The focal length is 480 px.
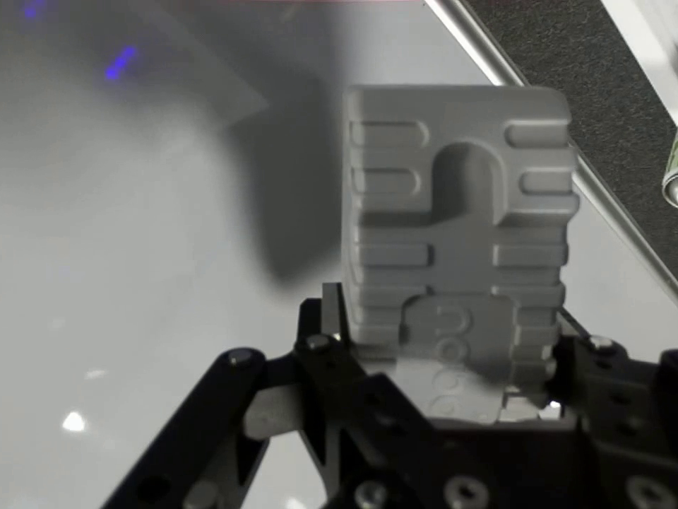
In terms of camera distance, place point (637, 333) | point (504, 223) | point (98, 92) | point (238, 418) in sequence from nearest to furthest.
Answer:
point (238, 418) → point (504, 223) → point (98, 92) → point (637, 333)

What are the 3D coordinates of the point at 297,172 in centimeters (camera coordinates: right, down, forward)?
(-2.3, -4.6, 27.3)

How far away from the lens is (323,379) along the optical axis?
0.105 metres

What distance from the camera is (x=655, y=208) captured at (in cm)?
163.2

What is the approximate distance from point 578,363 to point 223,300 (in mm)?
185

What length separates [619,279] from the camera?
0.420 metres

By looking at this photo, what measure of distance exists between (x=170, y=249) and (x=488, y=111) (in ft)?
0.582

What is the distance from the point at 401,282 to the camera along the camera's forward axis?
12.4cm

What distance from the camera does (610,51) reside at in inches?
45.32

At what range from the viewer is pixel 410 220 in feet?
0.393

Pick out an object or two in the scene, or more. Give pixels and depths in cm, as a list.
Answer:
- gray eraser (457, 162): 12.0 cm

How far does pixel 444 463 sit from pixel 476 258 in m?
0.059

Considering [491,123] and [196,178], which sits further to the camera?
[196,178]

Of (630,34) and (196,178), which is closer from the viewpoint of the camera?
(196,178)

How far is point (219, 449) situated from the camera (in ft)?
0.295

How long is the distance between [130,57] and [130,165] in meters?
0.050

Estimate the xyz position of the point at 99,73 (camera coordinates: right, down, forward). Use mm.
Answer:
(-110, -83, 220)

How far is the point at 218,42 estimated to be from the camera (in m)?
0.245
